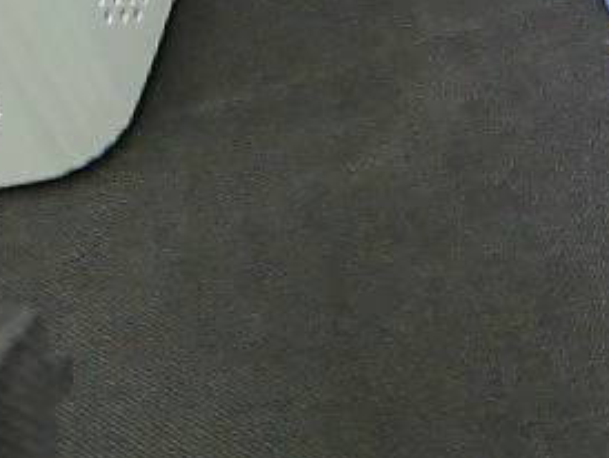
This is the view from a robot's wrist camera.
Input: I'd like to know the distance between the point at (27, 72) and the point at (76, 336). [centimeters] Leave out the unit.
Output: 10.0
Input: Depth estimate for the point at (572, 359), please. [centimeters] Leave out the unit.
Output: 38.0
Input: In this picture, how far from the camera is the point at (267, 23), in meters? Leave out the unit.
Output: 0.490
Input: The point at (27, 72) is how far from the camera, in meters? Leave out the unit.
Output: 0.401
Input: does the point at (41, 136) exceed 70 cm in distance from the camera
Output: No.
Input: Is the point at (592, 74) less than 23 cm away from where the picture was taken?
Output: No.
